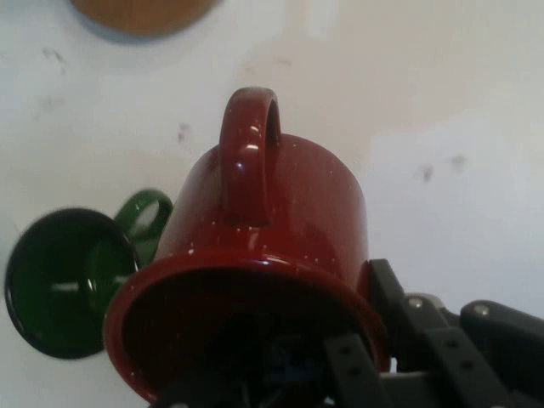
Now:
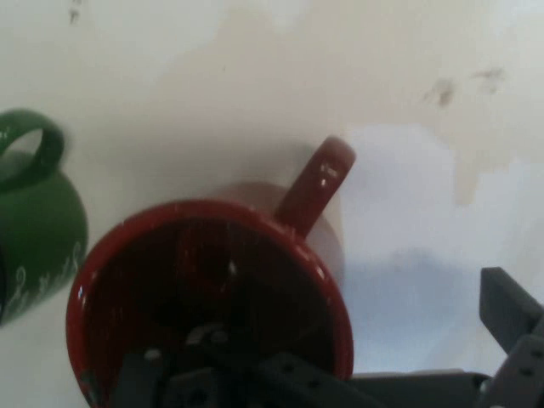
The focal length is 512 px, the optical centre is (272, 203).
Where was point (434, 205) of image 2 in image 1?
[430, 247]
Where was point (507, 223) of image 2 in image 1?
[483, 258]
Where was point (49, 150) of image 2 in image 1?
[162, 216]
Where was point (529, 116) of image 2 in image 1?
[489, 183]
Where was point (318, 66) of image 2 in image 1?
[342, 156]
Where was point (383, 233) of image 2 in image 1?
[395, 269]
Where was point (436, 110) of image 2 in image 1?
[424, 182]
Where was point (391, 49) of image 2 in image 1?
[390, 144]
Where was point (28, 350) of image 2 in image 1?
hidden
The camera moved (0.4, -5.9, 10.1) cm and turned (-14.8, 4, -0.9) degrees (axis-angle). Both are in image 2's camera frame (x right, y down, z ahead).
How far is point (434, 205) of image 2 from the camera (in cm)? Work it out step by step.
Match in image 1: (430, 247)
Lens distortion: small
Without the rotation = (430, 247) rotated by (14.8, -4, 0.9) degrees = (393, 116)
Disparity in y = 116 - 205 = -89 px
Pixels from centre = 116 - 203 = -87 px
Depth = (focal length * move down - pixels from centre * move ahead) / disparity = (512 * (-5.9) - (-87) * 10.1) / (-89) = (-3020.8 - (-878.7)) / (-89) = -2142.1 / (-89) = 24.1 cm
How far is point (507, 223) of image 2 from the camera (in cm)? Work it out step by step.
Match in image 1: (483, 258)
Lens distortion: small
Without the rotation = (483, 258) rotated by (14.8, -4, 0.9) degrees = (443, 128)
Disparity in y = 128 - 223 = -95 px
Pixels from centre = 128 - 203 = -75 px
Depth = (focal length * move down - pixels from centre * move ahead) / disparity = (512 * (-5.9) - (-75) * 10.1) / (-95) = (-3020.8 - (-757.5)) / (-95) = -2263.3 / (-95) = 23.8 cm
